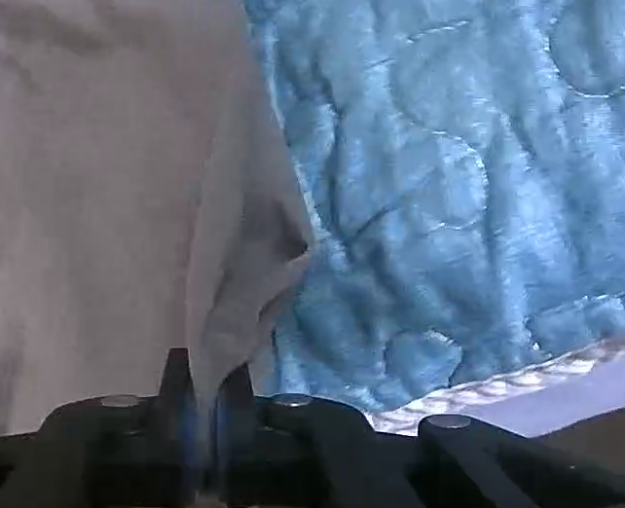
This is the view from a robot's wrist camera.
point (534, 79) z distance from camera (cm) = 12
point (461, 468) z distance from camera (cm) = 8
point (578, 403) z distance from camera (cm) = 14
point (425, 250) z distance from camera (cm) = 14
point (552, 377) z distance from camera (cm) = 14
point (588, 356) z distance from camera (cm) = 13
